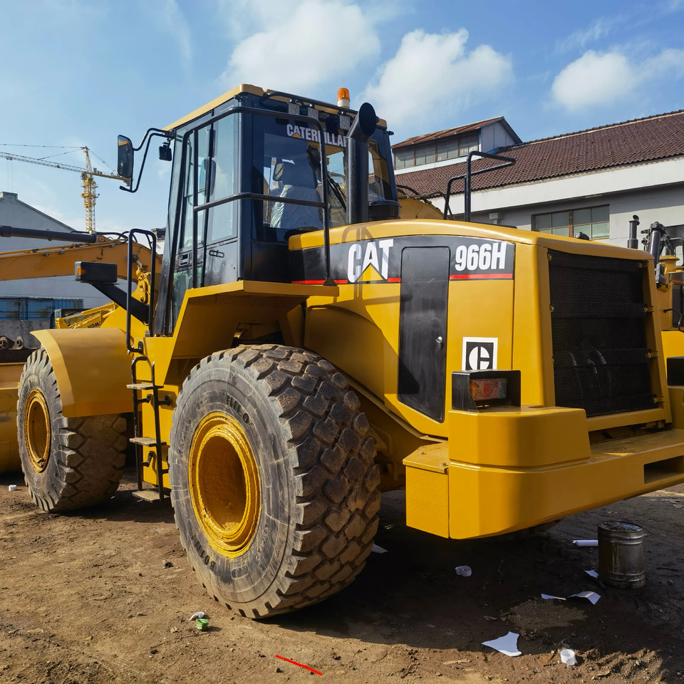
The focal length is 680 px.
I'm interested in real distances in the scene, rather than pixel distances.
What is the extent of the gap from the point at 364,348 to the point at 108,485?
9.57ft

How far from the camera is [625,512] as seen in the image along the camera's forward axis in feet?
19.2

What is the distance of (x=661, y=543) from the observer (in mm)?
4988

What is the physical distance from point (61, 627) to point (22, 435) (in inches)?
123

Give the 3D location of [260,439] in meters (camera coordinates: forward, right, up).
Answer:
(3.44, -0.41, -0.49)

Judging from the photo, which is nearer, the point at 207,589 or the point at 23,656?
the point at 23,656

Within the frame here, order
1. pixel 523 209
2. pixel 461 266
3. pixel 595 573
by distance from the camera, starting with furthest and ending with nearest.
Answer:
pixel 523 209 → pixel 595 573 → pixel 461 266

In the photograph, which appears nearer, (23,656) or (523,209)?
(23,656)

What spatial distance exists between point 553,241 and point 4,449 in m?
6.18

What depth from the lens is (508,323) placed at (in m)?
3.30

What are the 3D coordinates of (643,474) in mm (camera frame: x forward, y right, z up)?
(3303, 1465, -643)

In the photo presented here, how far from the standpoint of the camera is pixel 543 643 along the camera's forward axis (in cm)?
331

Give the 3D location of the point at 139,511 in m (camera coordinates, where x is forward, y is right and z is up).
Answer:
(5.83, -1.74, -1.46)

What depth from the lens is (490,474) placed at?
2.89m

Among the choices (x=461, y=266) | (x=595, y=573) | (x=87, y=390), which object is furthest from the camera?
(x=87, y=390)

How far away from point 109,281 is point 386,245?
8.68 ft

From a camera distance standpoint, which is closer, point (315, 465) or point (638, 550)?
point (315, 465)

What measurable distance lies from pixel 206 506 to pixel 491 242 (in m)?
2.17

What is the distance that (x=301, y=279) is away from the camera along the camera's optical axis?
4277 millimetres

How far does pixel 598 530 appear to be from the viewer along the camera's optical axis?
4.20 m

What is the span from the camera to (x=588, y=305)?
365 centimetres

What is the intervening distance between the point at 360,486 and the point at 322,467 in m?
0.23

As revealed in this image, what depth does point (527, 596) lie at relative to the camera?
3926mm
